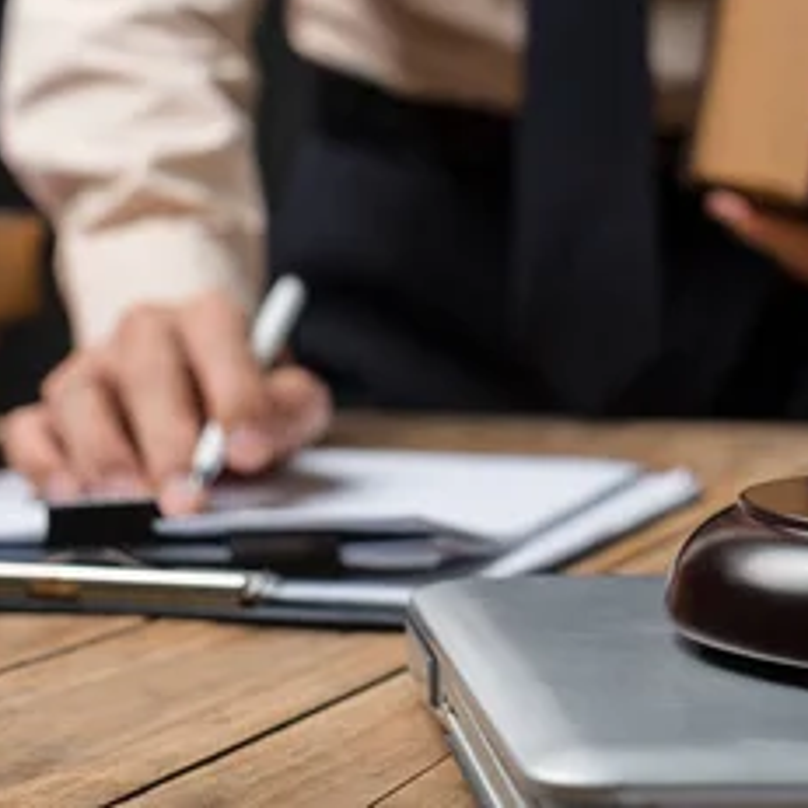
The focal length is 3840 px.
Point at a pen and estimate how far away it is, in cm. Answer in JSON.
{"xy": [264, 355], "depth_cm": 166.8}
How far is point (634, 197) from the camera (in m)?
1.972
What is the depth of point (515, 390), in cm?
211.9
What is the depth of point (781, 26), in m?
1.878
